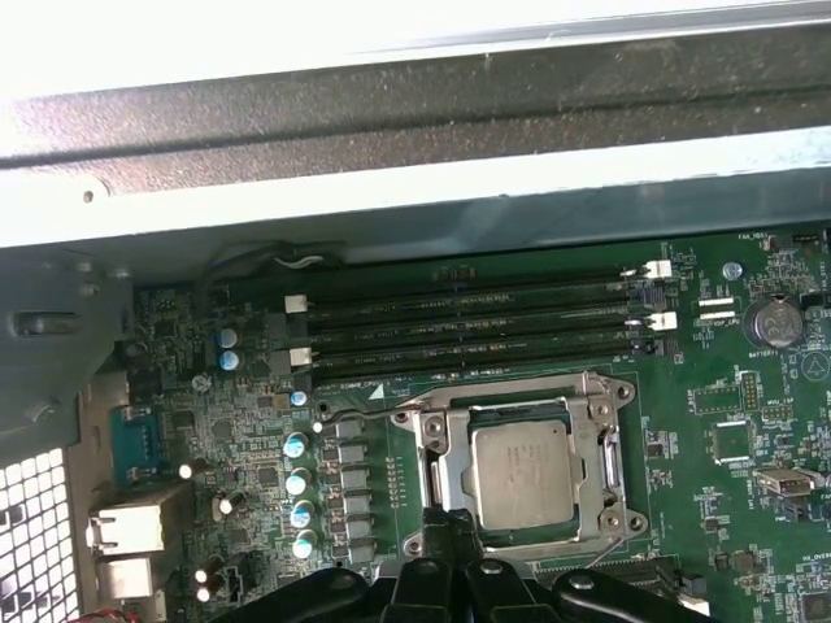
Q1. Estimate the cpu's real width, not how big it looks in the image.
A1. ~4.0 centimeters

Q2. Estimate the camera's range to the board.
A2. ~21.7 centimeters

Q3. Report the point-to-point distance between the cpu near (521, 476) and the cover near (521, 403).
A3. ~3.0 centimeters

